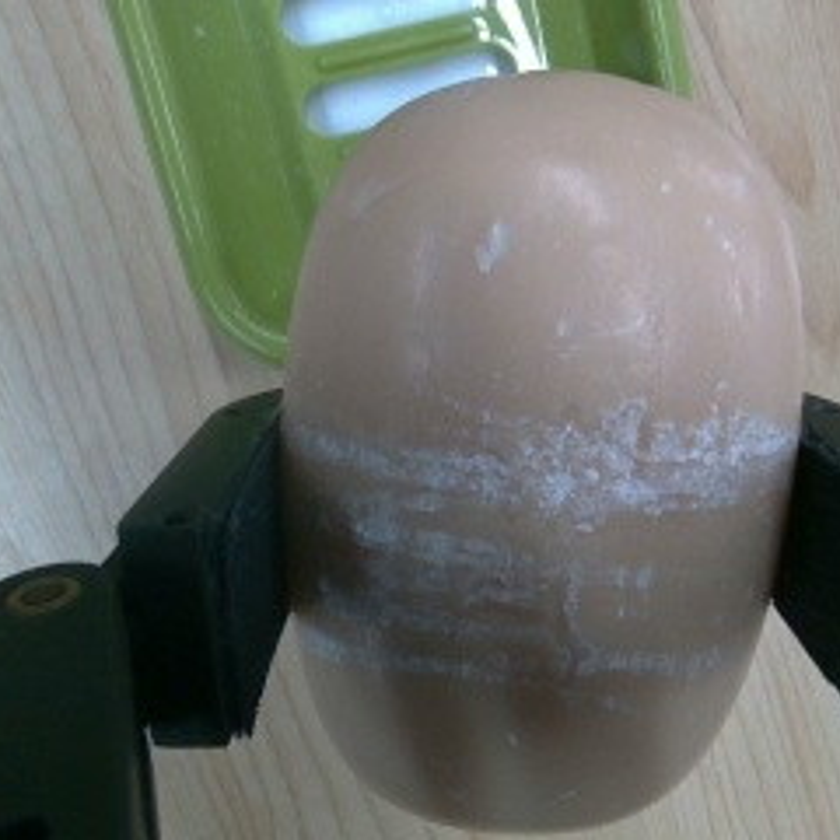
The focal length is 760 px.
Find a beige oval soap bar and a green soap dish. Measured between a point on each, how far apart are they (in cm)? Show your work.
Beige oval soap bar: at (547, 393), depth ≈ 6.2 cm
Green soap dish: at (267, 78), depth ≈ 13.9 cm
Offset across the image ≈ 7.5 cm
Depth offset = 13.9 - 6.2 = 7.7 cm
Distance = sqrt(offset across the image^2 + depth offset^2) = sqrt(7.5^2 + 7.7^2) = 10.7 cm
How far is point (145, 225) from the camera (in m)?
0.157
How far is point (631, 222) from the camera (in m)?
0.062
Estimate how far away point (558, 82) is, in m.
0.067
